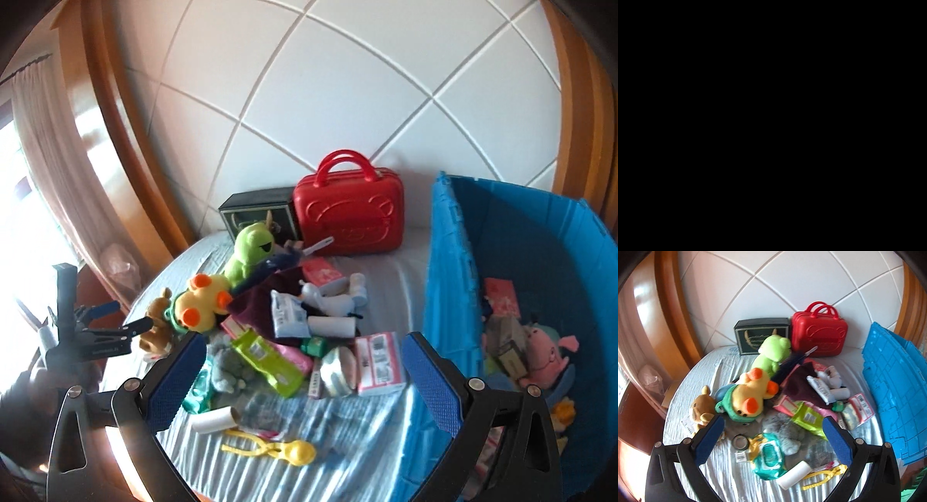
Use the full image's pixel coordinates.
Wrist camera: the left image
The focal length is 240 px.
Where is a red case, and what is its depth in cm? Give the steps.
Location: (348, 215)
Edges: (293, 205), (404, 198)
Size in the image = √((404 − 293)² + (205 − 198)²) = 111 px
Actual size ≈ 27.7 cm
Depth = focal length × actual size / size in the image = 240 × 27.7 / 111 = 59.9 cm
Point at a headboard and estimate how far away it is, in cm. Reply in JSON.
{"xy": [348, 96], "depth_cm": 52.2}
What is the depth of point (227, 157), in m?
0.722
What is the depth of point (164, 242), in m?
0.920
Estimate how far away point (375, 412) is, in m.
0.368
